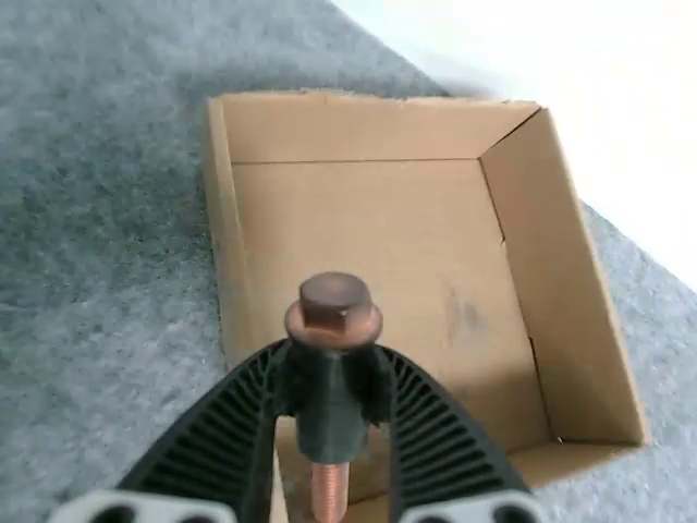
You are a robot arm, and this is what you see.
**What's the distance from my viewpoint to the surface at (x=316, y=154)? Answer in a sentence.**
It's roughly 22.9 centimeters from the lens.

**How far away from the viewer does the cardboard box seen at (x=354, y=131) sit? Tell me briefly.**
Close to 21.5 centimeters.

**How far into the scene is the surface at (x=243, y=342), counting from the camera? Answer in a sentence.**
The surface at (x=243, y=342) sits about 16.2 centimeters away.

**Could you figure out which of the surface at (x=393, y=43) and the surface at (x=83, y=221) is farther away? Answer in a sentence.**
That would be the surface at (x=393, y=43).

**Range to the surface at (x=124, y=36)? Tell me briefly.**
22.4 centimeters, roughly.

**Checking: how far is the surface at (x=398, y=331) from my camera right now? Tell me briefly.**
Somewhere near 23.0 centimeters.

**Estimate depth: the surface at (x=533, y=26). Answer in a sentence.**
The camera is 22.7 centimeters from the surface at (x=533, y=26).

